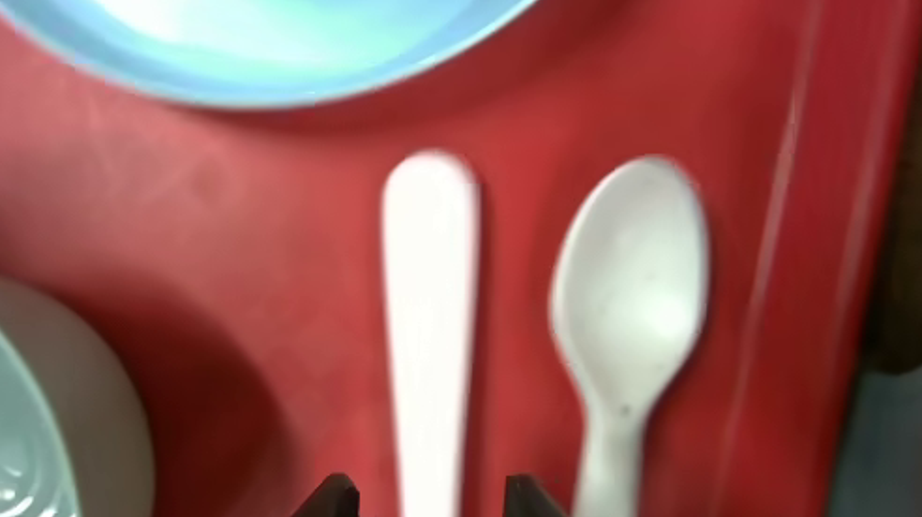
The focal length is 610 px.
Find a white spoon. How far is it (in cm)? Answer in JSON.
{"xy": [431, 212], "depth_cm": 14.2}
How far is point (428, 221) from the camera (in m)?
0.142
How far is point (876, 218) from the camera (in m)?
0.128
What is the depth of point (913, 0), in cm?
12.7
